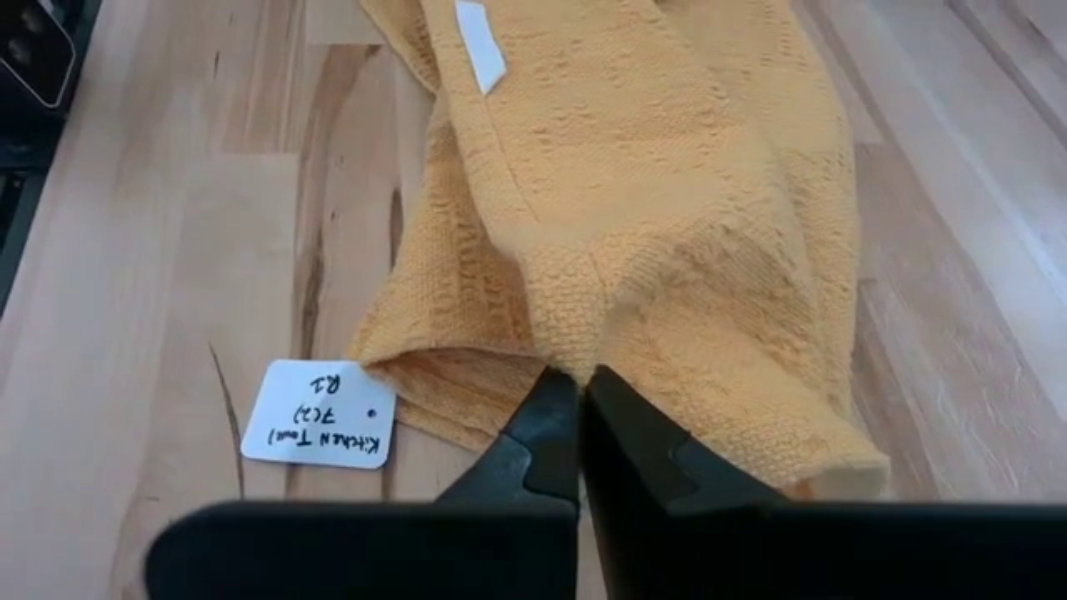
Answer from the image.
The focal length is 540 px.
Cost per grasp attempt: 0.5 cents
- How wide do my fingers need to spread to hold the paper tag at pixel (317, 435) in cm?
- Close to 5.0 cm.
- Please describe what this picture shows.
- The picture shows a dark gripper at a rumpled yellow-orange textured cloth, beside a white card with handwriting on it.
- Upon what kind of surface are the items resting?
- The items are resting on a light-coloured wooden surface.
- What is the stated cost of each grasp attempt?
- The stated cost of each grasp attempt is 0.5 cents.
